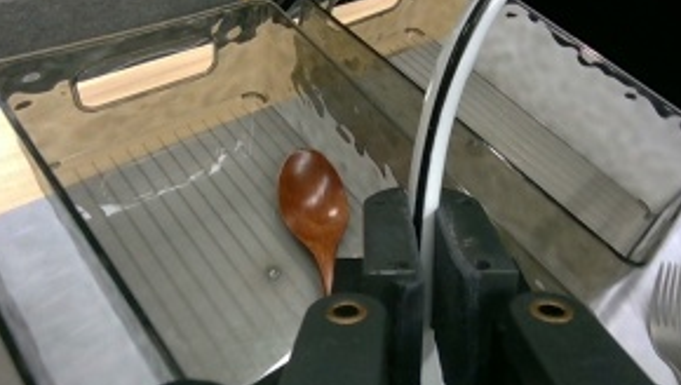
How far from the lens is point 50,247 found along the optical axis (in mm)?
271

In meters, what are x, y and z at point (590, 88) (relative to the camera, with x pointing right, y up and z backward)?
(0.186, 0.078, -0.366)

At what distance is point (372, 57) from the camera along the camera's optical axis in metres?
0.305

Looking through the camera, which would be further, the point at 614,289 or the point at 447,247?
the point at 614,289

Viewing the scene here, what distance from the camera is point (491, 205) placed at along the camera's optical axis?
285mm

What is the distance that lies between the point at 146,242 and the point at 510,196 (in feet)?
0.650

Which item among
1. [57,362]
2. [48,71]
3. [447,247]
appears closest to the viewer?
[447,247]

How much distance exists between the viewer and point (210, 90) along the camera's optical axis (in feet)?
1.112

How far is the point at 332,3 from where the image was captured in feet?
1.190

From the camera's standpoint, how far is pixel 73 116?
28.6 cm

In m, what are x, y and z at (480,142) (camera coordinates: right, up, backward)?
(0.076, 0.027, -0.273)

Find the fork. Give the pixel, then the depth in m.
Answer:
(670, 311), 0.316 m

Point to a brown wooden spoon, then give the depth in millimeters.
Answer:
[313,200], 292 millimeters

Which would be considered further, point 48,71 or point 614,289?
point 614,289

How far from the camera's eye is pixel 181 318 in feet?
0.849

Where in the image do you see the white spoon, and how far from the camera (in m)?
(444, 118), 0.088 m

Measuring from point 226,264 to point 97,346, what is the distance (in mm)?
72

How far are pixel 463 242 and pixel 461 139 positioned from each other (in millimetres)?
210

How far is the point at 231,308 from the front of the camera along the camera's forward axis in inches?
10.51

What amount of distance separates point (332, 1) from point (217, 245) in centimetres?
19.0
